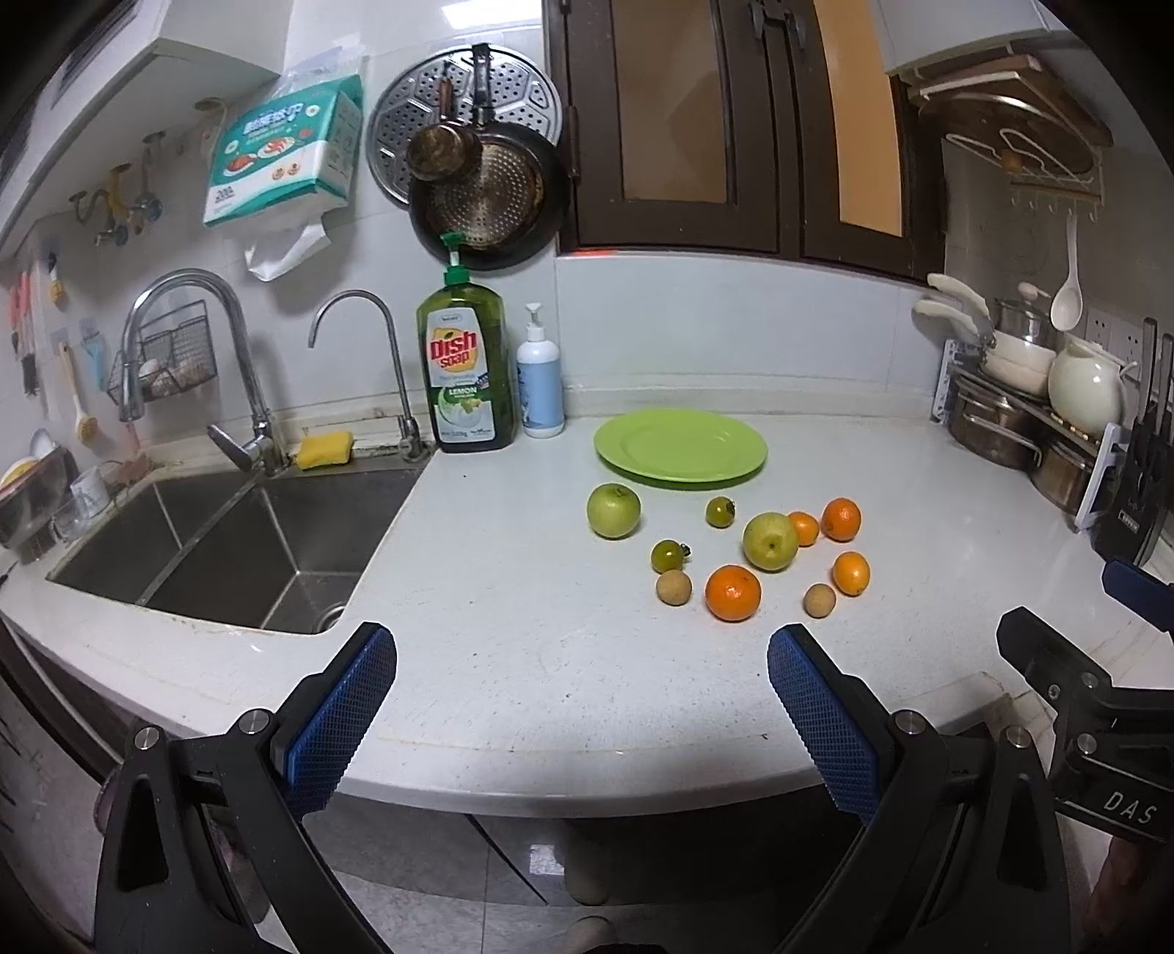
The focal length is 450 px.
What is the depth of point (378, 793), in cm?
21.6
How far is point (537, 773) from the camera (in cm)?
22.4
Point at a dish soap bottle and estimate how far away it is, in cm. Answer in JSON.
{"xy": [462, 319], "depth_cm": 50.8}
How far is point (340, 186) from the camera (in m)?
0.455
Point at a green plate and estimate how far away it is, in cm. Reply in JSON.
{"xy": [674, 445], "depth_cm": 58.0}
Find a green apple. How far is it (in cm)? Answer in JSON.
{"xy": [768, 538], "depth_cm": 34.7}
